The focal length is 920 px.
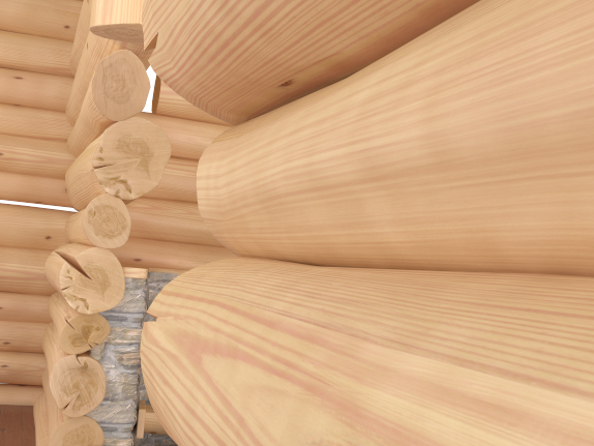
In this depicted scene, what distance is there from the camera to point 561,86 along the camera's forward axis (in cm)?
71

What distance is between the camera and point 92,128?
22.0ft

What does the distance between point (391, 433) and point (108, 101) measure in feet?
16.9

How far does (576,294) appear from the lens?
70 cm

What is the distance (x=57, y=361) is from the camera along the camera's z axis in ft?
20.0

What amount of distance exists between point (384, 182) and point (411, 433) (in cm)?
46

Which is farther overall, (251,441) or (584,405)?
(251,441)

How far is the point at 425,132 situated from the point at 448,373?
0.33 meters

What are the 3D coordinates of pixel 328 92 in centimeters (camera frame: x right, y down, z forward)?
(5, -20, 143)

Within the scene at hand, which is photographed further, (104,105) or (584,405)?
(104,105)

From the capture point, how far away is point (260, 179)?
160cm

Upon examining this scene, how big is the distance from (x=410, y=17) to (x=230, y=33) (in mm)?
526

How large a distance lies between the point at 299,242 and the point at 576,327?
2.97 ft

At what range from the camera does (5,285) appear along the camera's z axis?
29.5ft

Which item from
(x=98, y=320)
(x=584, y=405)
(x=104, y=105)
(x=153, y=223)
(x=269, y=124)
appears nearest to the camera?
(x=584, y=405)

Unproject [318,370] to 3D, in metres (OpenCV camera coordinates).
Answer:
(0.02, 0.15, 0.92)

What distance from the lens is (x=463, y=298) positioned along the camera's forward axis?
817 mm

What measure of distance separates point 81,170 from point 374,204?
5848 mm

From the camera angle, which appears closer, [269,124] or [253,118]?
[269,124]

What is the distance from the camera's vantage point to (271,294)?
4.16 feet

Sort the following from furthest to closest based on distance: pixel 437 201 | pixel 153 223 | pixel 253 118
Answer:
pixel 153 223, pixel 253 118, pixel 437 201

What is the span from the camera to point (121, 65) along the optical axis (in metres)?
5.38

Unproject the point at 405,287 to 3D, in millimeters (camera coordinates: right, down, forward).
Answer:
(114, 68, 963)
